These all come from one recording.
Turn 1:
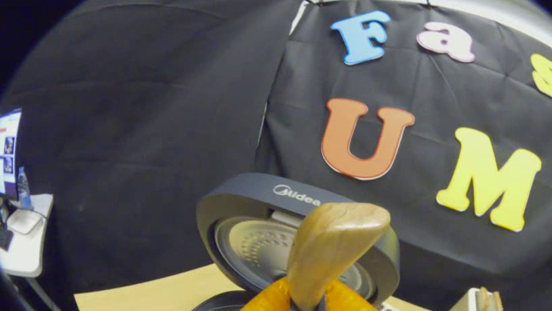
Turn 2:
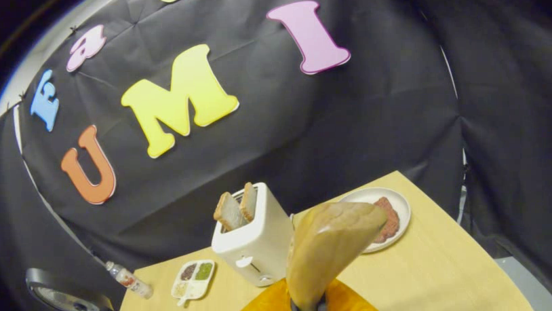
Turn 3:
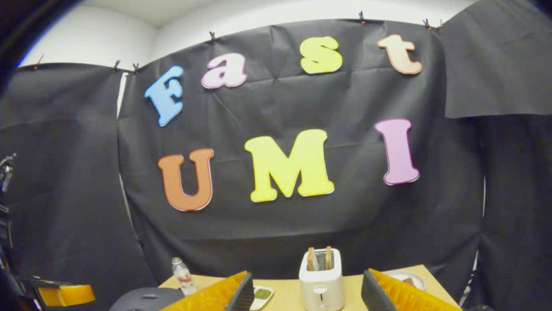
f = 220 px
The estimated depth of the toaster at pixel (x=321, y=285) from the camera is 48.1cm.
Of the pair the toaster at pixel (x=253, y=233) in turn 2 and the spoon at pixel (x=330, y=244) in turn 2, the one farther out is the toaster.
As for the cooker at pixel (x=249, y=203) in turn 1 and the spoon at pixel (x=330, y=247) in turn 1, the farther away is the cooker.
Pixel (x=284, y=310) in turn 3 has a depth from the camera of 52.5cm.
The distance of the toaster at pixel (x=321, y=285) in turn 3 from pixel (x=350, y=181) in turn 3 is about 51.5cm.
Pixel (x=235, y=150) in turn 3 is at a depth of 98.4cm.
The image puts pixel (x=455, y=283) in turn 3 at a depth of 64.5cm.
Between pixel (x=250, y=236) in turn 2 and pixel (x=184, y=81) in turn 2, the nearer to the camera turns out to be pixel (x=250, y=236) in turn 2.
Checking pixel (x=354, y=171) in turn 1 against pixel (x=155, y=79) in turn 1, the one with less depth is pixel (x=354, y=171) in turn 1.
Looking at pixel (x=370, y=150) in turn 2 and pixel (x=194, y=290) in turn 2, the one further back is pixel (x=370, y=150) in turn 2.
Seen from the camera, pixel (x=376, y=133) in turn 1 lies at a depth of 71.1cm.
